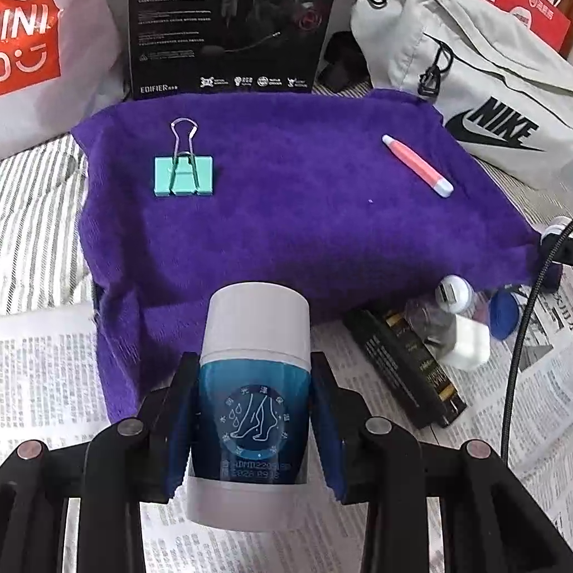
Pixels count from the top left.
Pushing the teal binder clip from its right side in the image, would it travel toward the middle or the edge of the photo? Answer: the edge
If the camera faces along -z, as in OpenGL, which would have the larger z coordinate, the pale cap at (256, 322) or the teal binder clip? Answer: the pale cap
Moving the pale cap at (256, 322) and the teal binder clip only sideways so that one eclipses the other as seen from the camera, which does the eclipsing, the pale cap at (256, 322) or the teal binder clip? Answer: the pale cap
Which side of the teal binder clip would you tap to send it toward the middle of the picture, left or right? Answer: left
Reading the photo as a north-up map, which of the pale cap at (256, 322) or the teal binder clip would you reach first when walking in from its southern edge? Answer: the pale cap
